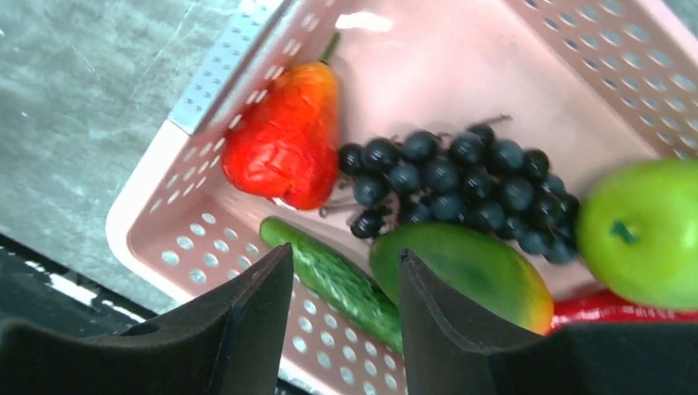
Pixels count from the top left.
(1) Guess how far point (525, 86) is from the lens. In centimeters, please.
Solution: 22.7
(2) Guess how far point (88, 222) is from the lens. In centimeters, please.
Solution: 26.1
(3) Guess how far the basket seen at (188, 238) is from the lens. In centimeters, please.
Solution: 20.5
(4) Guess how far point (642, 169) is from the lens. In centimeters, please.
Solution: 19.8
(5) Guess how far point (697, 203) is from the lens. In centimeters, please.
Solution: 17.5
